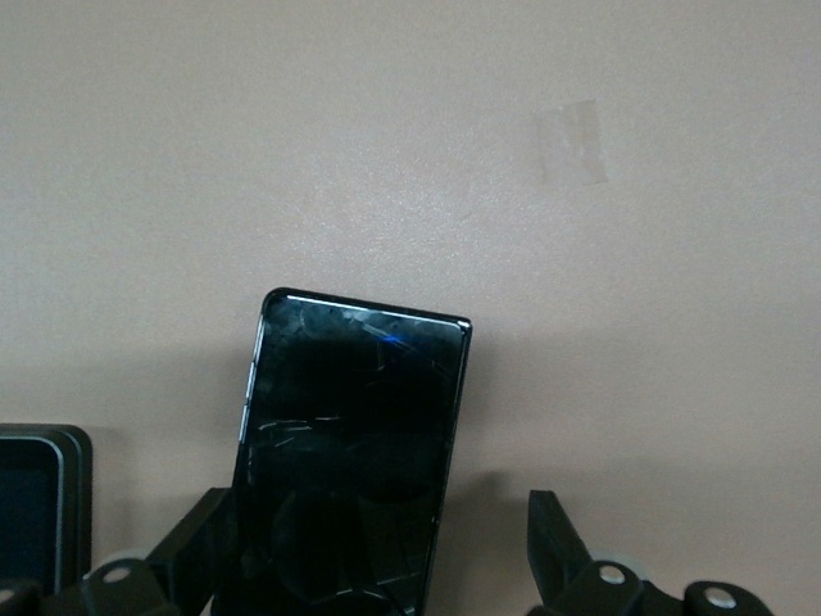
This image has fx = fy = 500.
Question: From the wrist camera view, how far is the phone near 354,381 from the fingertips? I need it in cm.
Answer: Roughly 4.2 centimeters.

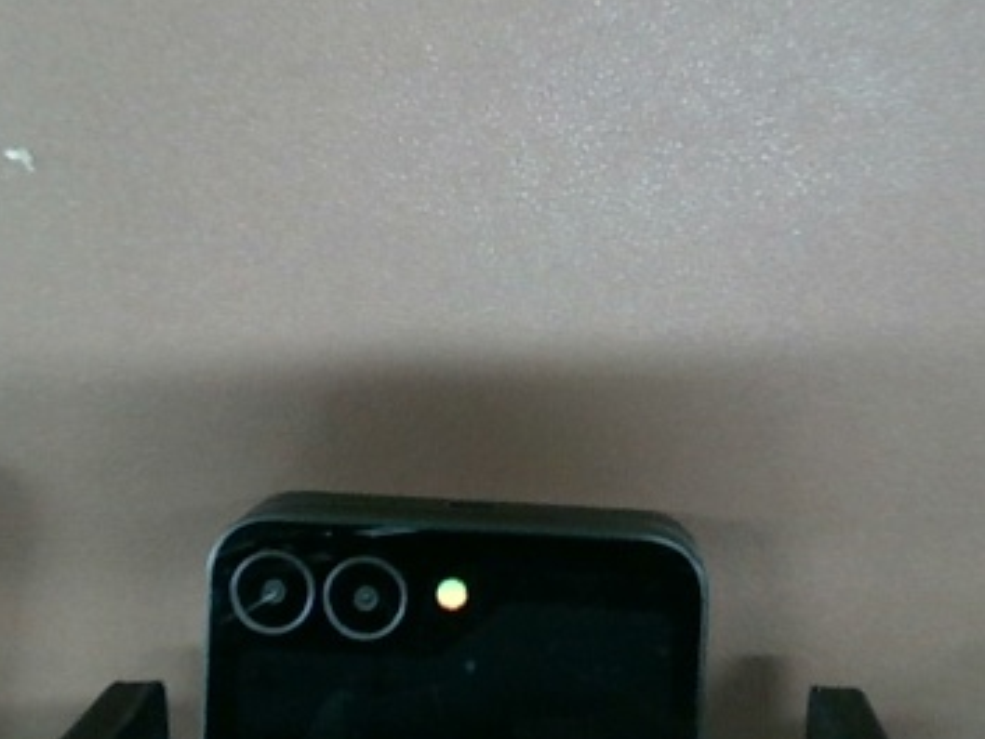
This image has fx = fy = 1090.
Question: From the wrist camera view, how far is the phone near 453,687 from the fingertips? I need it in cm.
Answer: Roughly 1.5 centimeters.

